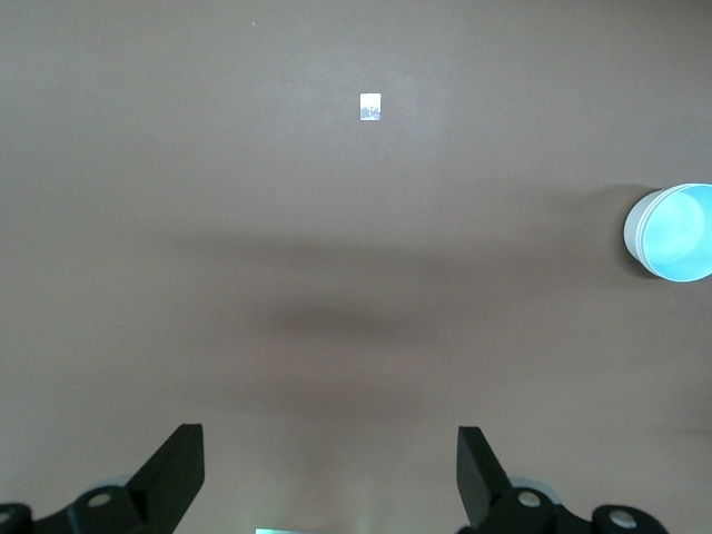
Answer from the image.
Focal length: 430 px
Question: Report the point-to-point distance between point column 550, row 117 and point column 604, row 409. Use m. Digits only.
Answer: 0.425

Question: Point to a small white tag.
Answer: column 371, row 107

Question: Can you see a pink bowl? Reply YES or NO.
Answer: NO.

